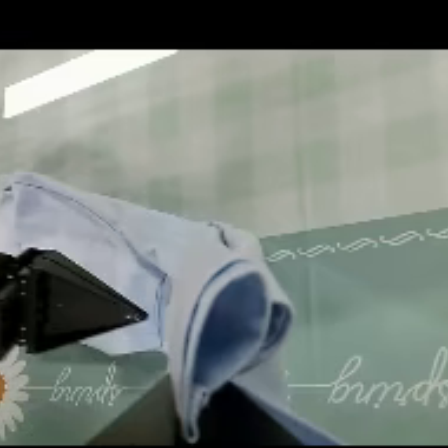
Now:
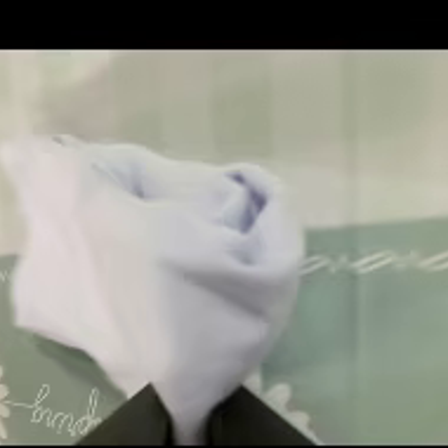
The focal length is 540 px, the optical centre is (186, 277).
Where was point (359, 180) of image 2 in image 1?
[312, 199]
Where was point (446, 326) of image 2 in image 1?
[362, 281]
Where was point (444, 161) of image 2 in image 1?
[358, 187]
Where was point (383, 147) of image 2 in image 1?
[325, 180]
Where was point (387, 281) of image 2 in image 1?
[328, 258]
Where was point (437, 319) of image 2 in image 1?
[357, 277]
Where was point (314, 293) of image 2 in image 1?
[284, 270]
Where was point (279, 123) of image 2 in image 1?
[264, 168]
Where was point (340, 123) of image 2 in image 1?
[301, 167]
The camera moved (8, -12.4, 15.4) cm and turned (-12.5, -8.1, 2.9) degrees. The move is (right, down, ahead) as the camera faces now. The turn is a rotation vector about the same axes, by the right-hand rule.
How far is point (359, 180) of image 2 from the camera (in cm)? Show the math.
Match in image 1: (312, 199)
Lens distortion: small
Without the rotation = (312, 199) rotated by (12.5, 8.1, -2.9) degrees = (399, 57)
Shift in y = 57 − 180 = -123 px
Pixels from centre = 57 − 277 = -220 px
Depth = (focal length × move down − pixels from centre × move ahead) / shift = (540 × (-12.4) − (-220) × 15.4) / (-123) = (-6696 − (-3388)) / (-123) = -3308 / (-123) = 26.9 cm
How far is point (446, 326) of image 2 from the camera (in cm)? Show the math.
Match in image 1: (362, 281)
Lens distortion: small
Without the rotation = (362, 281) rotated by (12.5, 8.1, -2.9) degrees = (454, 146)
Shift in y = 146 − 326 = -180 px
Pixels from centre = 146 − 277 = -131 px
Depth = (focal length × move down − pixels from centre × move ahead) / shift = (540 × (-12.4) − (-131) × 15.4) / (-180) = (-6696 − (-2017.4)) / (-180) = -4678.6 / (-180) = 26.0 cm
